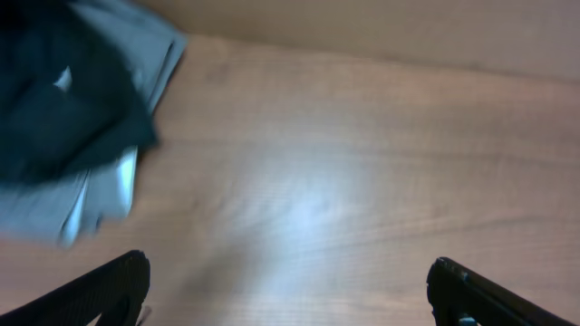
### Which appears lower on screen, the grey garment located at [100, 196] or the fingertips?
The fingertips are lower in the shot.

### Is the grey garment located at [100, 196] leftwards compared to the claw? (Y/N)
Y

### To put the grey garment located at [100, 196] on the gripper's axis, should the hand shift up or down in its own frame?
Go down.

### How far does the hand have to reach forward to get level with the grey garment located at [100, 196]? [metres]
Close to 0.196 m.

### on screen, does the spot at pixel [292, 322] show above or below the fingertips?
The spot at pixel [292, 322] appears below the fingertips in the image.

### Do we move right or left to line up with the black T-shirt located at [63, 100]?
From what I can see, left.

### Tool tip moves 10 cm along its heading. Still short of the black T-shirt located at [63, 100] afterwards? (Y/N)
Y

